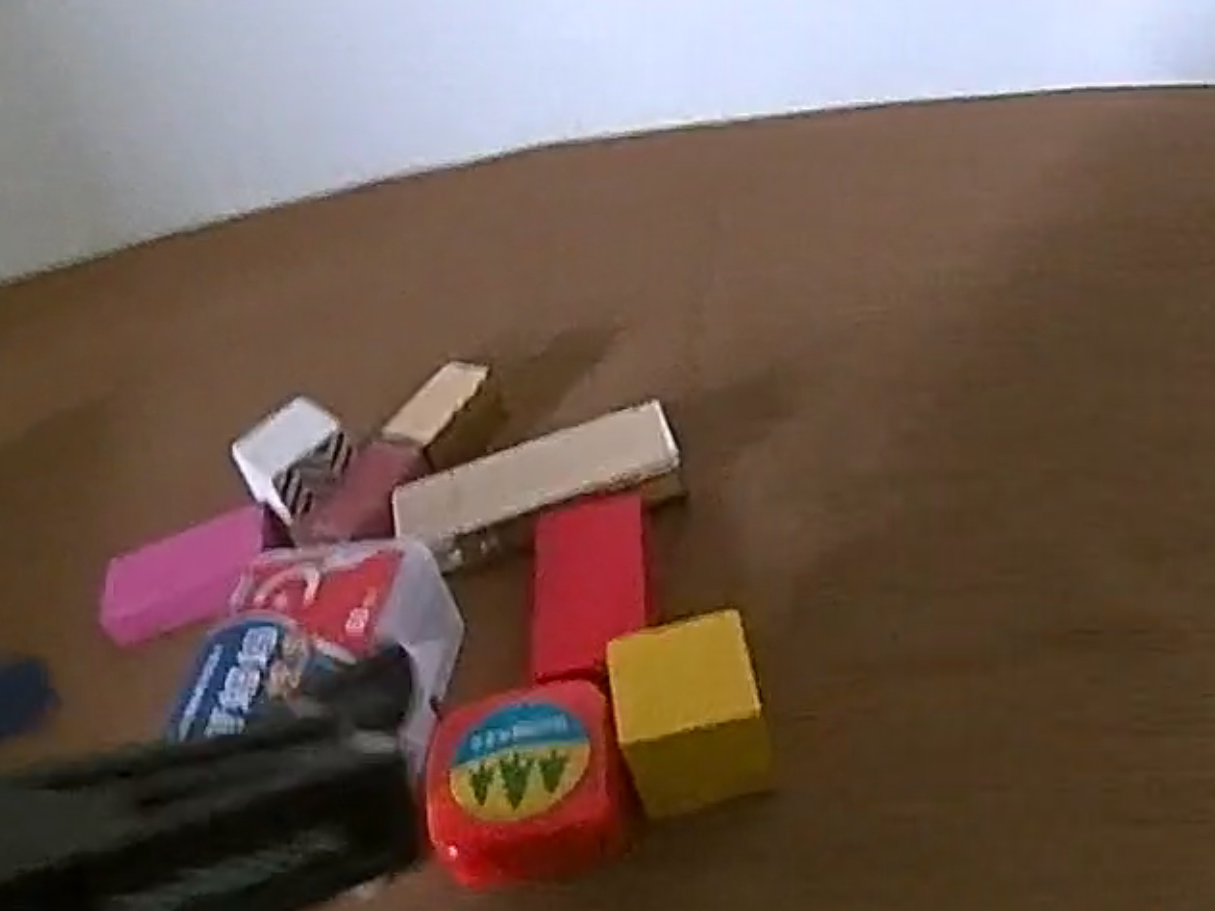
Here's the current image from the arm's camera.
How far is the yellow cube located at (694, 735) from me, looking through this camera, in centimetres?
Somewhere near 25.5cm.
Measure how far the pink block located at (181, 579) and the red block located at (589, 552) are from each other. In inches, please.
The distance is about 5.5in.
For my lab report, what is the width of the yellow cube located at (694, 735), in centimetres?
That'd be about 3.1cm.
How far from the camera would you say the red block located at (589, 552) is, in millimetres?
Somewhere near 320mm.
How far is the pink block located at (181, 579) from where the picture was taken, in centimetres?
It's 35.2cm away.
